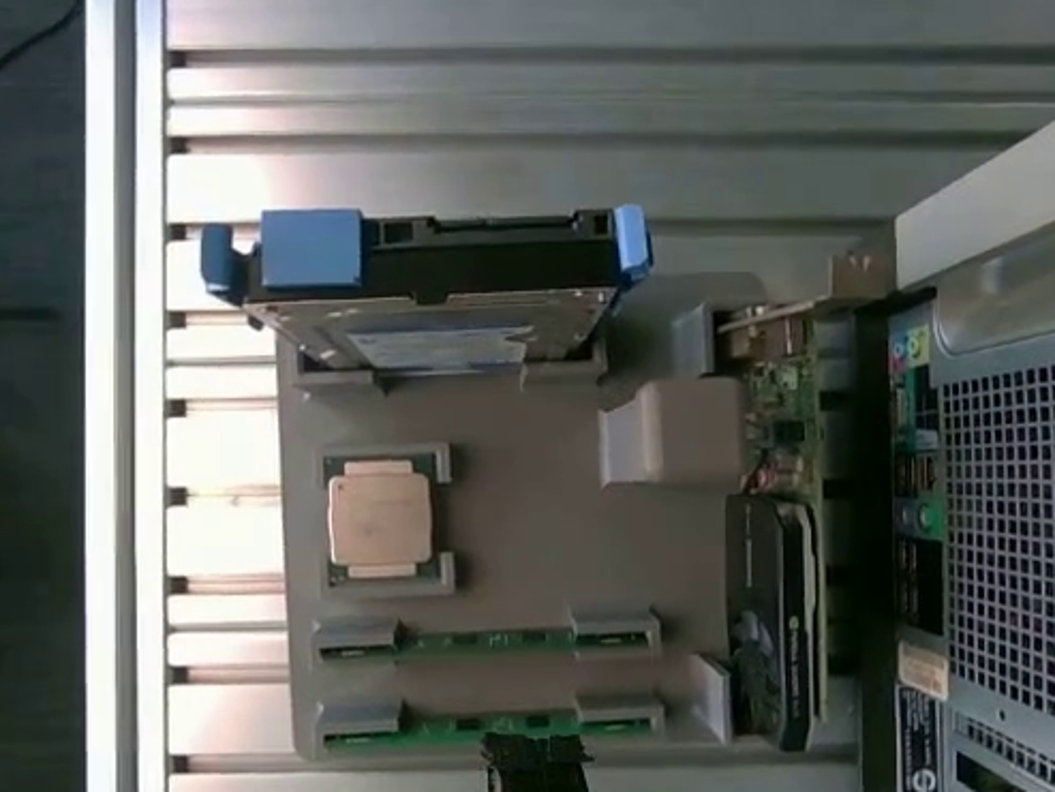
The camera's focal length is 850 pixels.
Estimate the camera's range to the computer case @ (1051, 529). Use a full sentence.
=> The z-distance from the camera to the computer case @ (1051, 529) is 10.5 in.
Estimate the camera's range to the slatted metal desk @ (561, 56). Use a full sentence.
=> The z-distance from the camera to the slatted metal desk @ (561, 56) is 15.2 in.
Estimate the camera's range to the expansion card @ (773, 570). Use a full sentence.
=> The z-distance from the camera to the expansion card @ (773, 570) is 12.0 in.
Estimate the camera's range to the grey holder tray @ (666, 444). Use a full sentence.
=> The z-distance from the camera to the grey holder tray @ (666, 444) is 9.3 in.
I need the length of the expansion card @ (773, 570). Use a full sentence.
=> Measured end to end, the expansion card @ (773, 570) is approximately 6.1 in.
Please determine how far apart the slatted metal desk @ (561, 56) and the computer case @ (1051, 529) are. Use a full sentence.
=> The straight-line distance between the slatted metal desk @ (561, 56) and the computer case @ (1051, 529) is 11.1 in.
